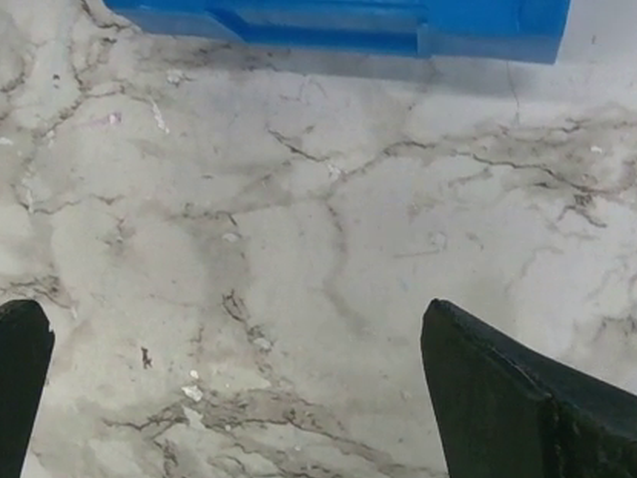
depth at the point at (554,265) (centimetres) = 25
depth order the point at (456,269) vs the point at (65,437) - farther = point at (65,437)
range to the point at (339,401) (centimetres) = 26
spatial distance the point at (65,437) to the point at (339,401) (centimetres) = 13
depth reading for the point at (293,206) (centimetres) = 27
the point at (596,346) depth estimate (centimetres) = 24
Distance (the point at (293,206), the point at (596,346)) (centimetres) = 12
